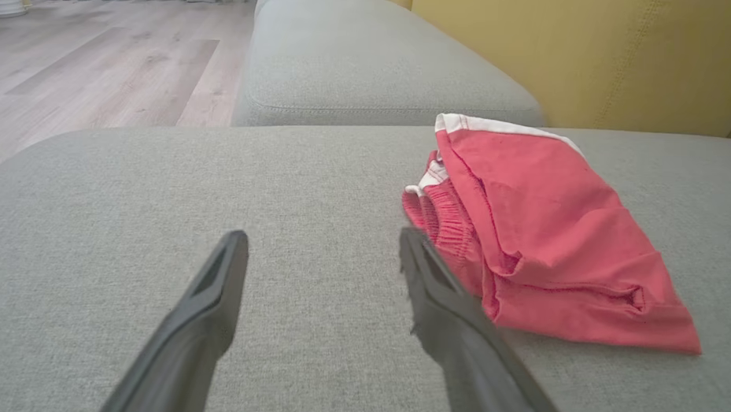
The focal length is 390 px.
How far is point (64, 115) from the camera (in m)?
1.338
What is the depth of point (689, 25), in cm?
53.7
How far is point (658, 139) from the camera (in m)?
0.492
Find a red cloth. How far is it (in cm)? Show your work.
Pixel: (540, 240)
Endpoints: (439, 116), (625, 344)
Span in the image = sqrt((625 - 439)**2 + (344 - 116)**2) = 294 px
Physical span ~ 19.1 cm
Distance from the camera = focal length * physical span / span in the image = 390 * 19.1 / 294 = 25.3 cm
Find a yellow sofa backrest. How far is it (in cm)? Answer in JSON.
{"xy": [631, 6], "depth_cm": 56.1}
